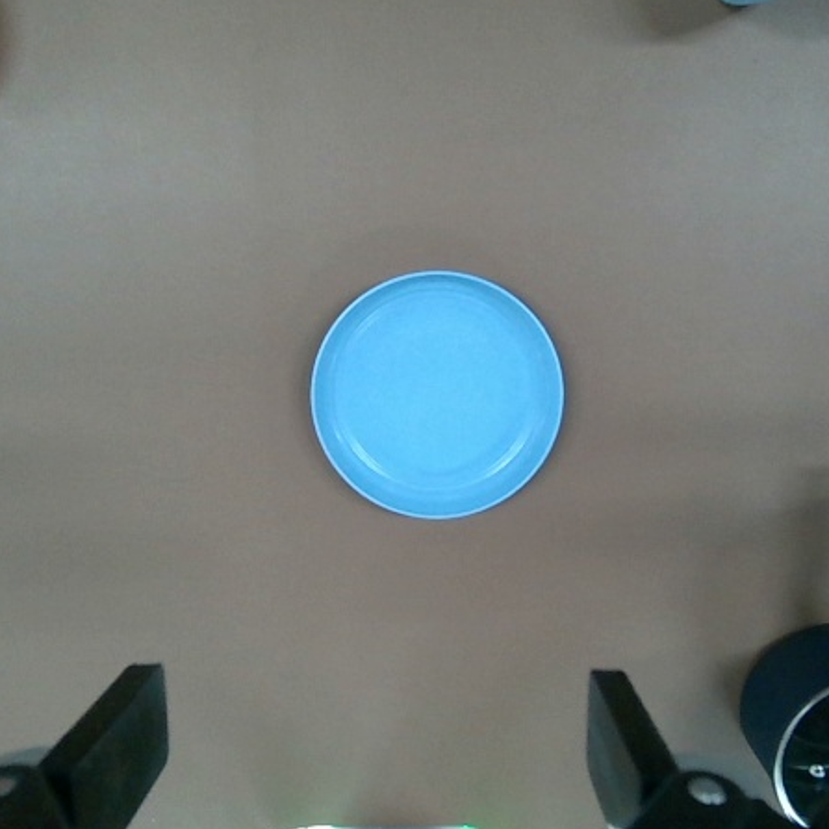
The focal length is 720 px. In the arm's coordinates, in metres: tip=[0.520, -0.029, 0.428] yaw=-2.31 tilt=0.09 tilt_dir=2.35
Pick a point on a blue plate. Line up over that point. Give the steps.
Blue plate: at (436, 381)
Going straight down, the gripper lands at: (414, 390)
Error right in the picture ≈ 0.018 m
Error up in the picture ≈ 0.007 m
Picture right, in the arm's axes = (cos(yaw), sin(yaw)) = (cos(-2.31), sin(-2.31)) = (-0.674, -0.739)
Picture up, in the arm's axes = (-sin(yaw), cos(yaw)) = (0.739, -0.674)
Move = error right × picture right + error up × picture up = 0.018 × (-0.674, -0.739) + 0.007 × (0.739, -0.674) = (-0.007, -0.018) m
Target = tip + move = (0.520, -0.029) + (-0.007, -0.018) = (0.513, -0.047) m
Distance to move = √((-0.007)² + (-0.018)²) = 0.019 m
Already lined up (within 0.02 m)? 0.019 < 0.02, so yes
